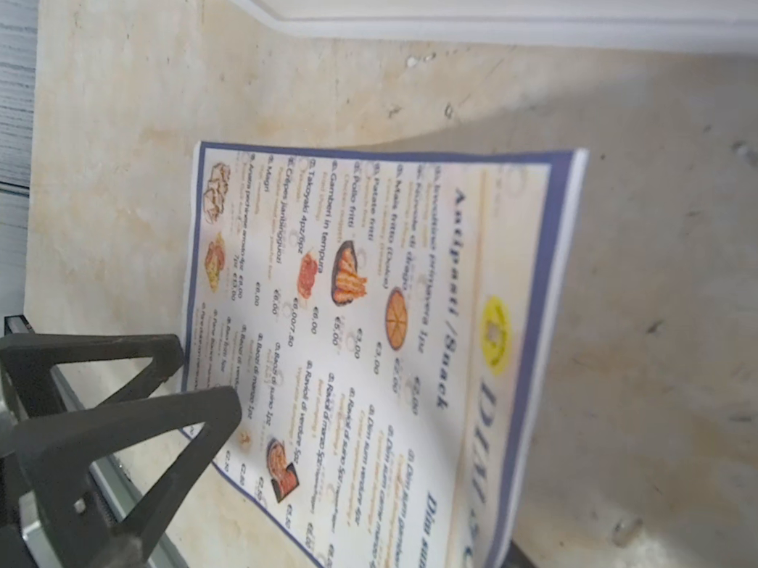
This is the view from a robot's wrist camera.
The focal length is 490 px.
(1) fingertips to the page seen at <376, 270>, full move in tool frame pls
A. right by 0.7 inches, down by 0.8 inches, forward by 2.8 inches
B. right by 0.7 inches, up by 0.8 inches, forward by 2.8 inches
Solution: B.
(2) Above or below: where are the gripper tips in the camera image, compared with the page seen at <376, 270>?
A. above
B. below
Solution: B.
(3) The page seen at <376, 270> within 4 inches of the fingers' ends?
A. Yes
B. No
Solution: A.
